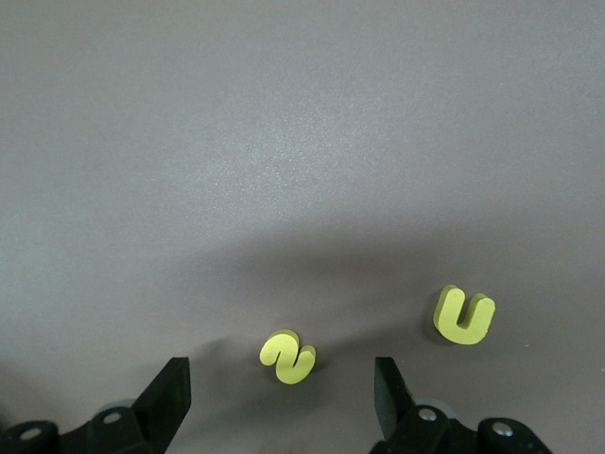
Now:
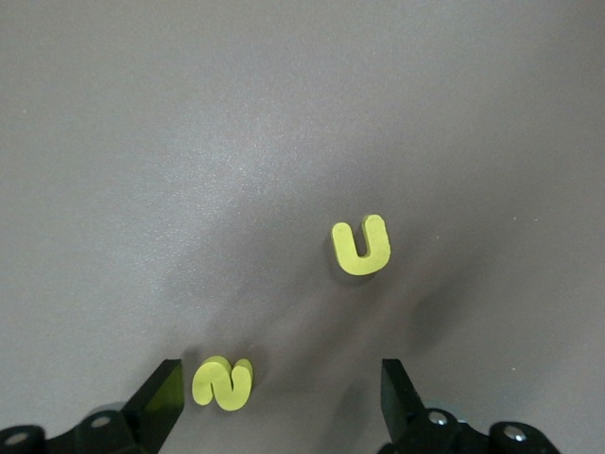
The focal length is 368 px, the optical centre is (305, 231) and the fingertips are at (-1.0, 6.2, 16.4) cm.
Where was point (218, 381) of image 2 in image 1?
[286, 353]
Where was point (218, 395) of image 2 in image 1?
[279, 366]
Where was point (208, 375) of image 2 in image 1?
[280, 343]
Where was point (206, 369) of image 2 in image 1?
[280, 338]
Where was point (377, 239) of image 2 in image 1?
[480, 320]
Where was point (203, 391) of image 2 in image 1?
[271, 355]
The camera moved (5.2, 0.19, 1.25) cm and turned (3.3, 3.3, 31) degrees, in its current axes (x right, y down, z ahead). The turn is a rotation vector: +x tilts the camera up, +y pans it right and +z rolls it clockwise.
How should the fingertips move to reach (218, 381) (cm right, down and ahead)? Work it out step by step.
In image 1: (286, 353)
Lens distortion: small
Without the rotation = (286, 353) rotated by (-3.3, -3.3, -31) degrees = (338, 374)
Shift in x = 338 - 218 = 120 px
Pixels from centre = 338 - 305 = 33 px
Depth = (focal length * move right - pixels from centre * move ahead) / shift = (368 * 5.2 - 33 * 1.25) / 120 = (1913.6 - 41.25) / 120 = 1872.35 / 120 = 15.6 cm
Right of the camera = (x - centre x) * depth / focal length = (218 - 305) * 15.6 / 368 = -3.7 cm
Down from the camera = (y - centre y) * depth / focal length = (381 - 231) * 15.6 / 368 = 6.4 cm
Offset = (right, down, depth) - fingertips = (-3.7, 6.4, 15.6) - (-1.0, 6.2, 16.4) = (-2.7, 0.2, -0.8) cm
Between the fingers? maybe
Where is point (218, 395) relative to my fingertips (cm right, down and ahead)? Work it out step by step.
In image 1: (279, 366)
Lens distortion: small
Without the rotation = (279, 366) rotated by (-3.3, -3.3, -31) degrees = (339, 389)
Shift in x = 339 - 218 = 121 px
Pixels from centre = 339 - 305 = 34 px
Depth = (focal length * move right - pixels from centre * move ahead) / shift = (368 * 5.2 - 34 * 1.25) / 121 = (1913.6 - 42.5) / 121 = 1871.1 / 121 = 15.5 cm
Right of the camera = (x - centre x) * depth / focal length = (218 - 305) * 15.5 / 368 = -3.7 cm
Down from the camera = (y - centre y) * depth / focal length = (395 - 231) * 15.5 / 368 = 6.9 cm
Offset = (right, down, depth) - fingertips = (-3.7, 6.9, 15.5) - (-1.0, 6.2, 16.4) = (-2.7, 0.7, -0.9) cm
Between the fingers? maybe
